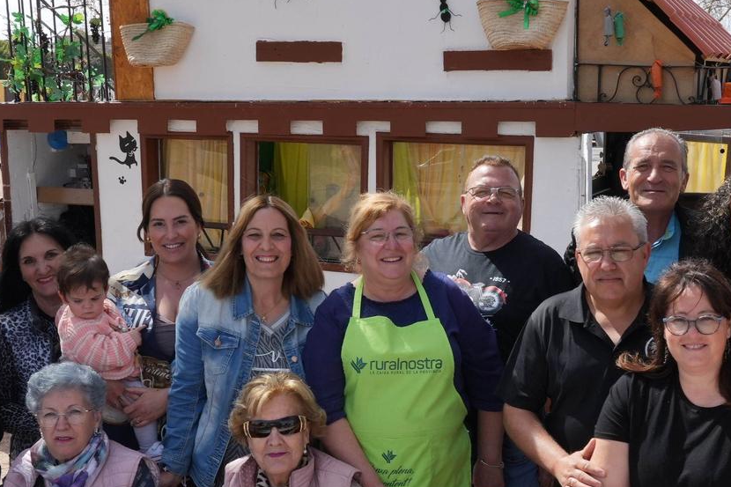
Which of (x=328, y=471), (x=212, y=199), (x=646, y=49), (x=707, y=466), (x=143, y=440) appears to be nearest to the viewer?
(x=707, y=466)

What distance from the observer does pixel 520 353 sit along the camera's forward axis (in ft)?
11.1

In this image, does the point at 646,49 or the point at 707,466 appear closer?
the point at 707,466

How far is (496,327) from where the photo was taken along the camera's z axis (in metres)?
3.74

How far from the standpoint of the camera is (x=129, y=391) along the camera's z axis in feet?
13.3

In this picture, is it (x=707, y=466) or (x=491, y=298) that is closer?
(x=707, y=466)

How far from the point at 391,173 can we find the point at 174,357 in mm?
3965

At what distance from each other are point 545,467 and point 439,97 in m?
4.57

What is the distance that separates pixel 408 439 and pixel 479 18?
4410 millimetres

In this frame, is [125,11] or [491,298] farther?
[125,11]

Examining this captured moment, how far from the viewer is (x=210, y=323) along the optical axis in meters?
3.69

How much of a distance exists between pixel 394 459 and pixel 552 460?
56 cm

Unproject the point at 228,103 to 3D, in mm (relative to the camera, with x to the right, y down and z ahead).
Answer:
(-1062, -1093, 8171)

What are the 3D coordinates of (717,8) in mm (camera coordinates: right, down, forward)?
(9686, -6445, 27745)

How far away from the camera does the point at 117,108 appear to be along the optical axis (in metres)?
8.55

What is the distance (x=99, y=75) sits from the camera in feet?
31.6

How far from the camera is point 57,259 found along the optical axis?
4231 mm

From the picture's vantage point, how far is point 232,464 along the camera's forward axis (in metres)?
3.33

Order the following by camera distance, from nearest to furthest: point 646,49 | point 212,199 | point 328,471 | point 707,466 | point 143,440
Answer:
1. point 707,466
2. point 328,471
3. point 143,440
4. point 646,49
5. point 212,199

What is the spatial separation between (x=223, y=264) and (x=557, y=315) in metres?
1.20

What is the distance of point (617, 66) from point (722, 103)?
75cm

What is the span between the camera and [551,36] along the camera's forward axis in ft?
22.5

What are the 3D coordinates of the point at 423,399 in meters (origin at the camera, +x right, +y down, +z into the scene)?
(0.20, 0.52, 3.38)
